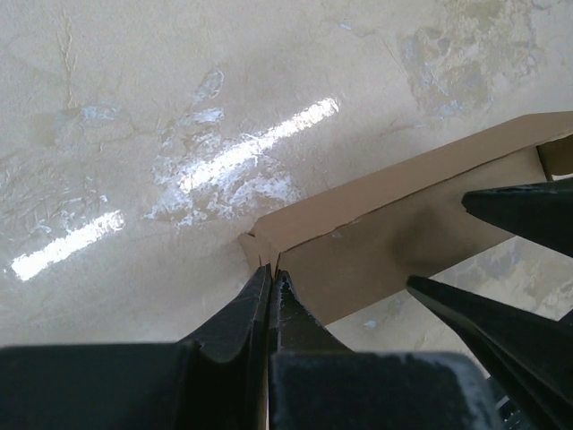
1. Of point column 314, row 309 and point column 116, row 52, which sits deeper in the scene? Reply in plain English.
Checking point column 314, row 309 against point column 116, row 52, the farther from the camera turns out to be point column 116, row 52.
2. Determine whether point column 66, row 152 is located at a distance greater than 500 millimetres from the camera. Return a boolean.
false
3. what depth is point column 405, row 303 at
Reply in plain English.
The distance from the camera to point column 405, row 303 is 288 millimetres.
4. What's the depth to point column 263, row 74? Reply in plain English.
The camera sees point column 263, row 74 at a depth of 257 millimetres.
